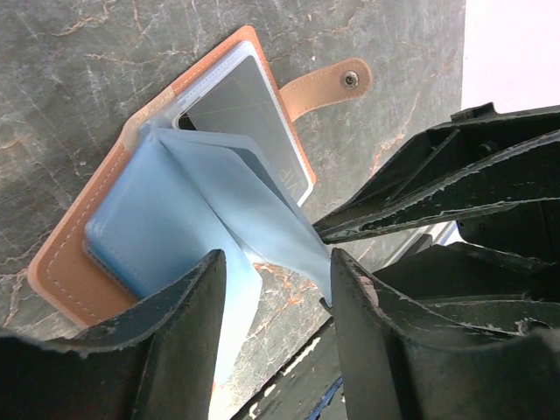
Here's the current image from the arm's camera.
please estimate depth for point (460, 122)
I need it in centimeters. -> 16.2 cm
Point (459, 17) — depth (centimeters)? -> 49.2 cm
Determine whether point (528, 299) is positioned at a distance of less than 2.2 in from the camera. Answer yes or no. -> No
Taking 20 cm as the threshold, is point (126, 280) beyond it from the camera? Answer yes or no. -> No
